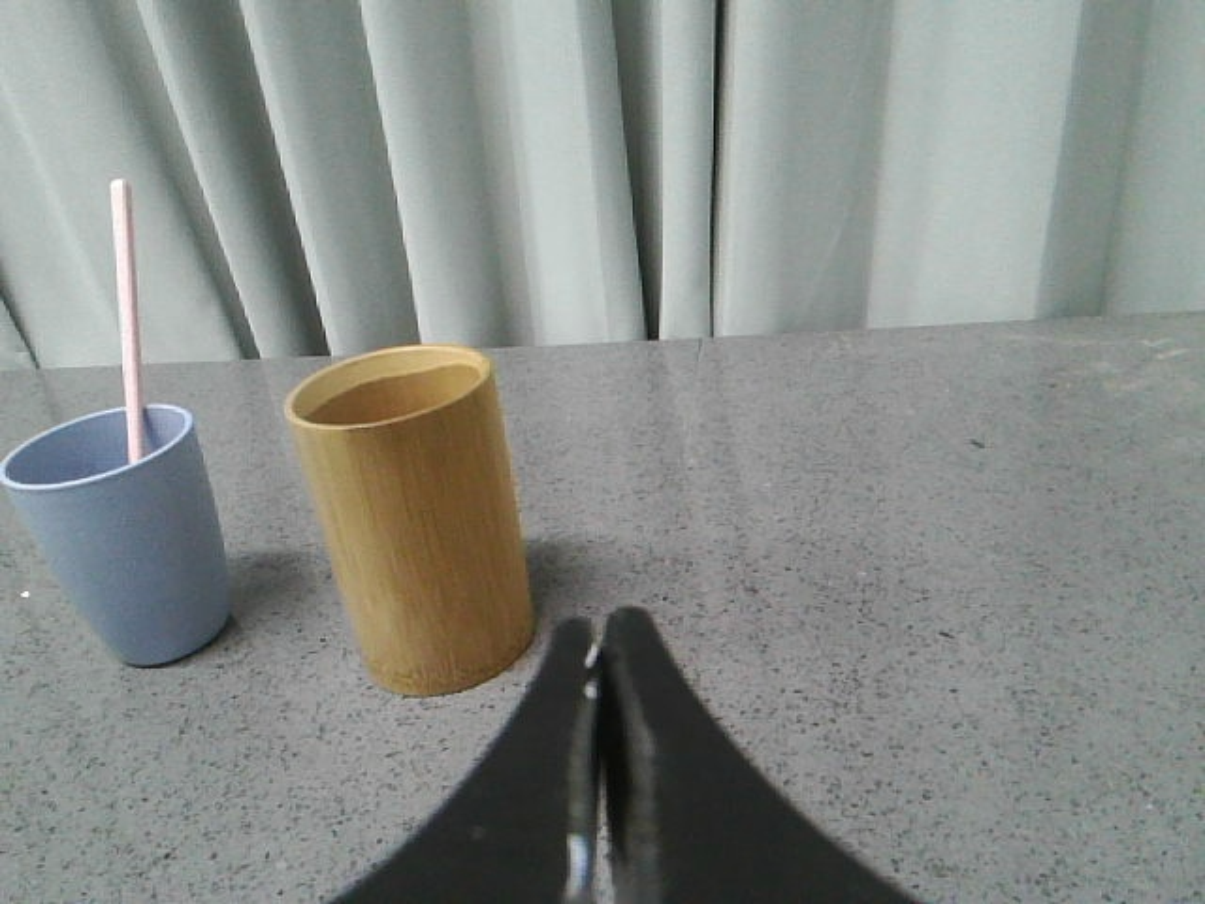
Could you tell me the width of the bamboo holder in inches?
3.0 inches.
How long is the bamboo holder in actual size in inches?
5.8 inches.
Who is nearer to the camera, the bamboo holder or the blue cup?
The bamboo holder.
